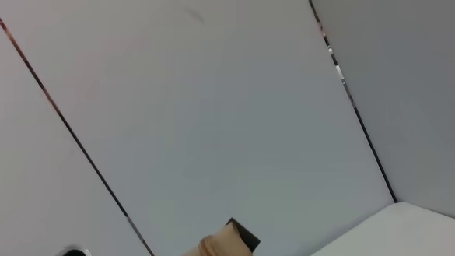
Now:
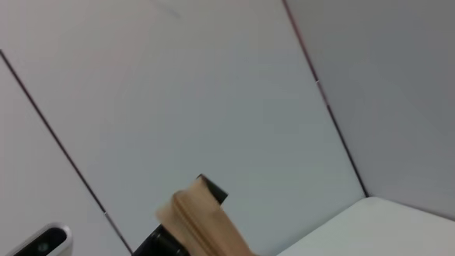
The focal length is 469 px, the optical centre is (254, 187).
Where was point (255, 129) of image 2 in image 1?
[280, 132]
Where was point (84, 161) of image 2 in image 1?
[106, 164]
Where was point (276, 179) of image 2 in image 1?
[301, 183]
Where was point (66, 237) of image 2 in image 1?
out of view
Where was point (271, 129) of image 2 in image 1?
[296, 132]
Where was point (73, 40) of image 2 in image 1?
[95, 41]
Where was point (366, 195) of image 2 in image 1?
[395, 200]
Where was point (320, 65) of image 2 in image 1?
[348, 66]
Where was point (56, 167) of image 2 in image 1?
[78, 170]
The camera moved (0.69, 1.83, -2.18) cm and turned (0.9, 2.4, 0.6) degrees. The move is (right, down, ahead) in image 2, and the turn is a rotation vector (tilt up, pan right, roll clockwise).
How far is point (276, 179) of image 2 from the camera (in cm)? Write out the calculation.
Match in image 1: (301, 183)
Lens distortion: small
Without the rotation = (301, 183) rotated by (-0.9, -2.4, -0.6) degrees = (281, 190)
Disparity in y = 190 - 179 = 11 px
Pixels from centre = 190 - 187 = 3 px
Depth = (focal length * move down - pixels from centre * move ahead) / disparity = (469 * 1.83 - 3 * (-2.18)) / 11 = (858.27 - (-6.54)) / 11 = 864.81 / 11 = 78.6 cm
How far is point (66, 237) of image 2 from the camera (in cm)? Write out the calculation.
Match in image 1: out of view, so can't triangulate
Depth ~ 31.4 cm
